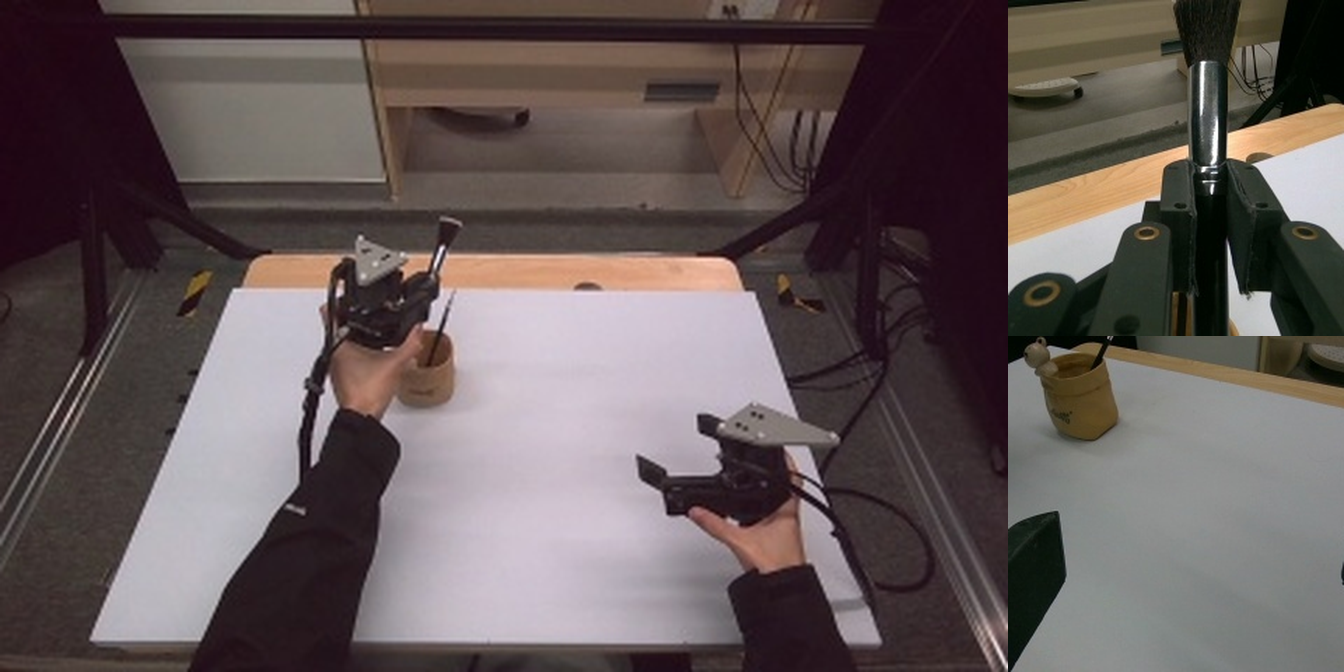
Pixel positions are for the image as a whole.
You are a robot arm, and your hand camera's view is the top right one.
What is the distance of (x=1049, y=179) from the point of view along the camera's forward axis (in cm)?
126.8

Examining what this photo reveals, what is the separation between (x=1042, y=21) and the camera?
1106 millimetres

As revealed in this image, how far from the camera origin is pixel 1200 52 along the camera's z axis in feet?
0.296

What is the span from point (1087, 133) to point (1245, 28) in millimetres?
935

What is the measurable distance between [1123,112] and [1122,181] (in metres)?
1.324

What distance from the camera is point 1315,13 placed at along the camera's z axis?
3.896 ft

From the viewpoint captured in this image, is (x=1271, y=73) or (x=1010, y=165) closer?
(x=1010, y=165)

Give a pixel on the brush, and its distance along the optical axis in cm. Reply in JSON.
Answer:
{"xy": [1207, 105], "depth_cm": 8.9}

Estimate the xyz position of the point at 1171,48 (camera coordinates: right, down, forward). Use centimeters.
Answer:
(-2.2, -54.9, 139.1)

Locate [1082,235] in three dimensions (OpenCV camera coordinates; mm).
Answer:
(-95, 69, 311)

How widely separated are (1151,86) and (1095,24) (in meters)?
0.741

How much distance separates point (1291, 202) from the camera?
13.69 inches

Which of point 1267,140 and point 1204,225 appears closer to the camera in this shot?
point 1204,225

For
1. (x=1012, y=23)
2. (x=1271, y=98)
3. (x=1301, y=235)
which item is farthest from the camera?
(x=1271, y=98)

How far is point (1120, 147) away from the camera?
56.36 inches

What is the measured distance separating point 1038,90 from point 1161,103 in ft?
2.187

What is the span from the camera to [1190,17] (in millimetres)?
90

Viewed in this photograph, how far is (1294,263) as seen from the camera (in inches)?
2.42
